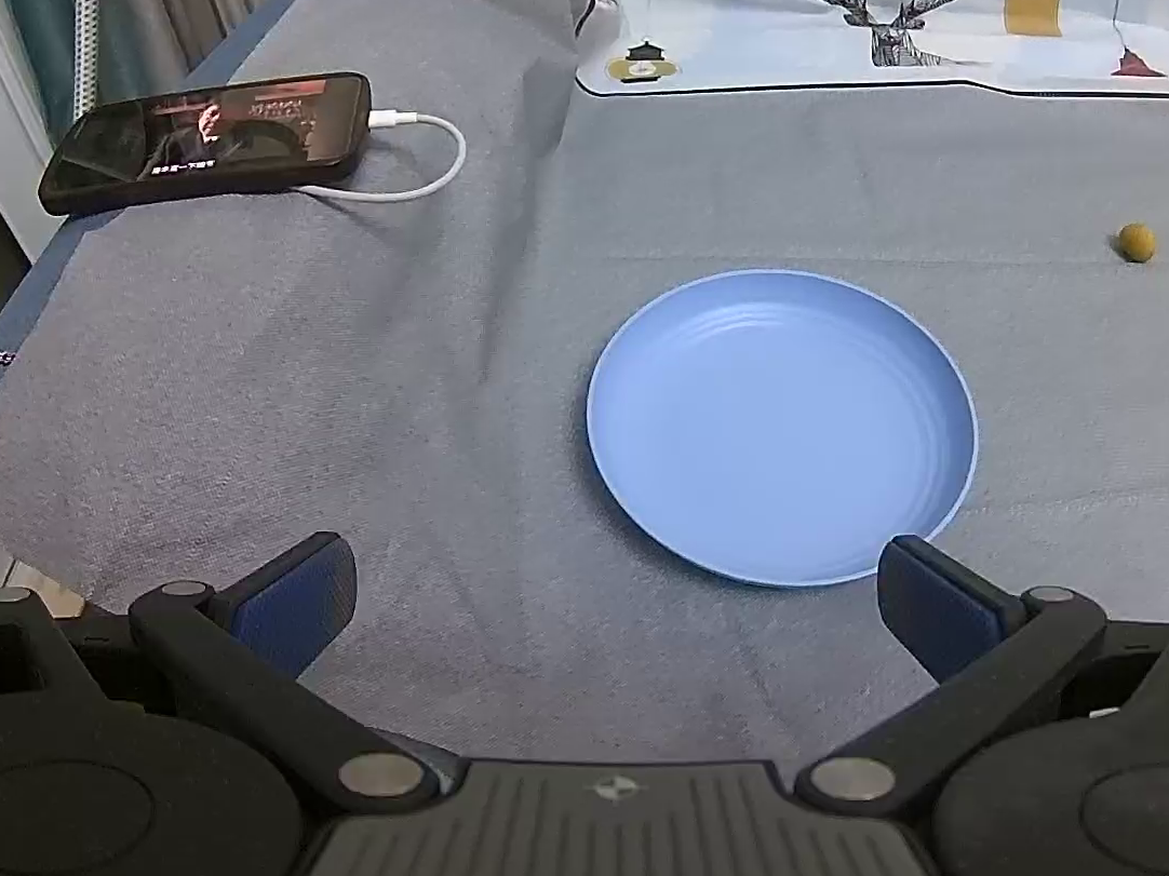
By my estimate, the black phone is 0.333 m from the camera.
By my estimate, the grey cloth at 233,378 is 0.269 m from the camera.
By my estimate, the blue plate is 0.417 m from the camera.
The blue plate has a width of 0.200 m.
Taking depth into account, the black phone at 269,134 and the blue plate at 774,422 are 0.289 m apart.
